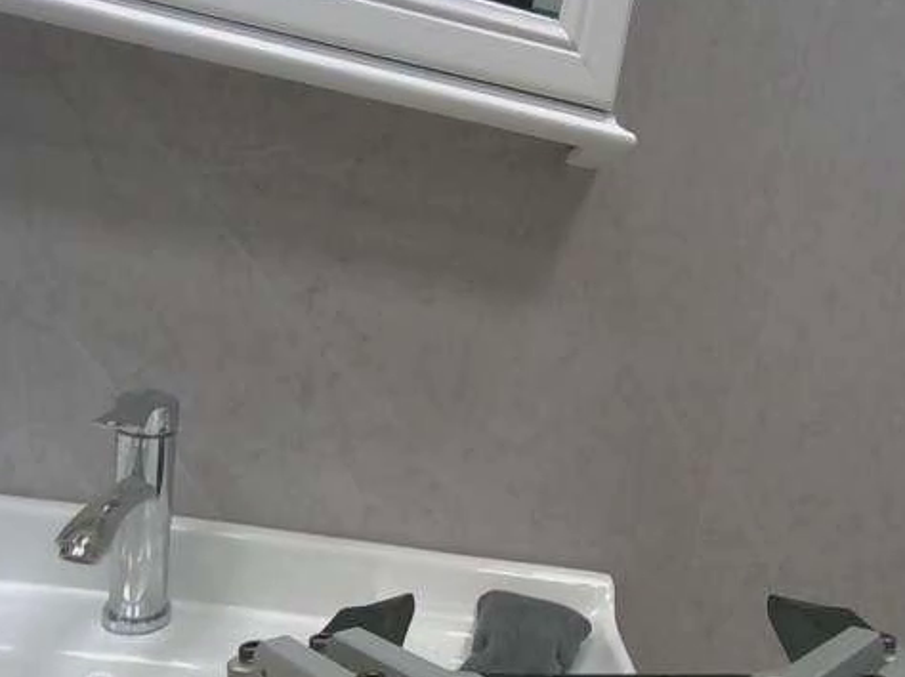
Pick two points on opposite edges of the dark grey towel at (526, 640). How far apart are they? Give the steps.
Actual size ≈ 8.8 cm
Opposite edges: (475, 628), (578, 652)
Size in pixels = √((578 - 475)² + (652 - 628)²) = 106 px
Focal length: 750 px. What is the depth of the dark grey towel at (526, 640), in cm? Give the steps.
Depth = focal length × actual size / size in pixels = 750 × 8.8 / 106 = 62.3 cm
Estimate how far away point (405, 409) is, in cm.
67.2
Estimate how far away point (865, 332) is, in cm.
71.7
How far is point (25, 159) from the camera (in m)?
0.583
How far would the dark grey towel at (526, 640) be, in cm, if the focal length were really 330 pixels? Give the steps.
Depth = focal length × actual size / size in pixels = 330 × 8.8 / 106 = 27.4 cm
